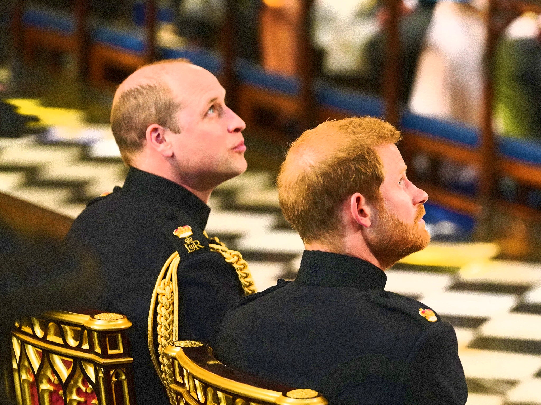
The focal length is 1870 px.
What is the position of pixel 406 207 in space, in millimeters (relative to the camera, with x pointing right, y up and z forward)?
(207, -8, 2844)

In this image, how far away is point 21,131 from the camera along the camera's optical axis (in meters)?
2.44

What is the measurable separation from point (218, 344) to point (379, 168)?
385mm

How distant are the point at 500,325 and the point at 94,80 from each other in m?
7.99

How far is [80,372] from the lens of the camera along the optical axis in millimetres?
2844

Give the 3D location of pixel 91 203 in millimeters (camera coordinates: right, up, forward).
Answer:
(-384, -1, 4008)

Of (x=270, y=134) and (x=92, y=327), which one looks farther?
(x=270, y=134)

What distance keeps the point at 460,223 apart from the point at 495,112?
27.4 inches

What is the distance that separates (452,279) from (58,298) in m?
6.17

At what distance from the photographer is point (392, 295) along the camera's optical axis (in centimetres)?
272

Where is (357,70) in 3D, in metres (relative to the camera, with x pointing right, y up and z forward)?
(0.52, 0.79, 11.20)

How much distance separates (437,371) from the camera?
253cm

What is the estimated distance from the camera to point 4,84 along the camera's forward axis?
2426 millimetres

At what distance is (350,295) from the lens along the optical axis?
8.88 ft

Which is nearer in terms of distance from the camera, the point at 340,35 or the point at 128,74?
the point at 340,35

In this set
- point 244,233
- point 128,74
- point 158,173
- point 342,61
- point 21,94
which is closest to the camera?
point 21,94

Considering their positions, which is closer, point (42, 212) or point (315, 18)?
point (42, 212)

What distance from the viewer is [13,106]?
7.99 ft

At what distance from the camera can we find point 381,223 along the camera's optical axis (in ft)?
9.18

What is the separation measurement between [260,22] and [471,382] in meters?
6.37

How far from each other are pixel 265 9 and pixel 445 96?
83.3 inches

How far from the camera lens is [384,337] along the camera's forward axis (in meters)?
2.56

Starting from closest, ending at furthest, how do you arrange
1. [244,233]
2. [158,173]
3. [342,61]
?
[158,173] < [244,233] < [342,61]
